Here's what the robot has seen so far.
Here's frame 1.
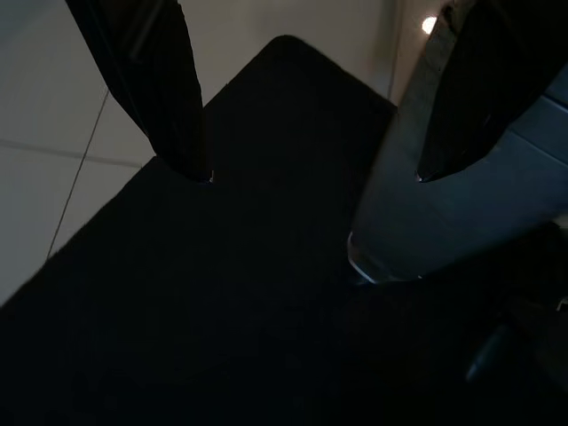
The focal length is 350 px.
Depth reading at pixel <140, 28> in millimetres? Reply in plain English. Maybe 66 mm.
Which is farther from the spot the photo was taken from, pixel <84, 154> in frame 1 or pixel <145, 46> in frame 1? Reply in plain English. Pixel <84, 154> in frame 1 is deeper.
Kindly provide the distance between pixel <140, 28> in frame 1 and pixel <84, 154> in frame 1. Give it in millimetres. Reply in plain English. I'd say 844 mm.
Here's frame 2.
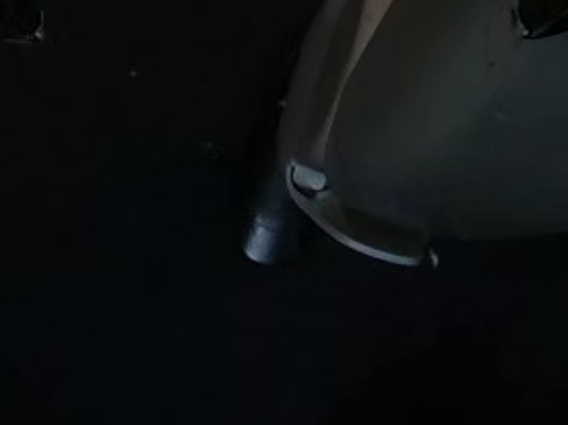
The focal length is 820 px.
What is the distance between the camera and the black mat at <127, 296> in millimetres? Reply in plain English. Roughly 607 mm.
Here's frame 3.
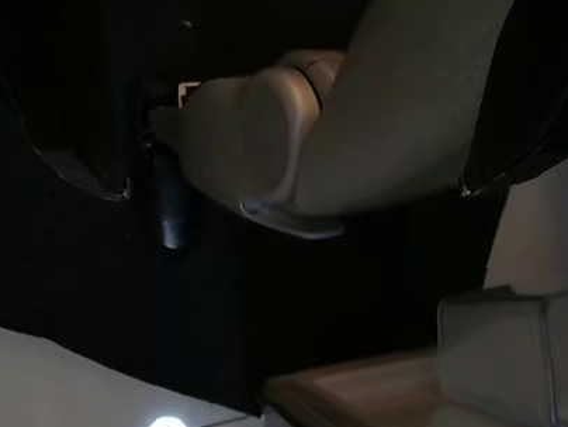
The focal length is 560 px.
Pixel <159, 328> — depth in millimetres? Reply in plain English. About 619 mm from the camera.
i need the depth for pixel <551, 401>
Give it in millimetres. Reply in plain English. Depth: 243 mm.
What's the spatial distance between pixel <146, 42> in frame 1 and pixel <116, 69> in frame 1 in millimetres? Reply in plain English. Roughly 8 mm.
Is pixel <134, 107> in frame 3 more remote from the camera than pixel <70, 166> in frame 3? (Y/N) Y.
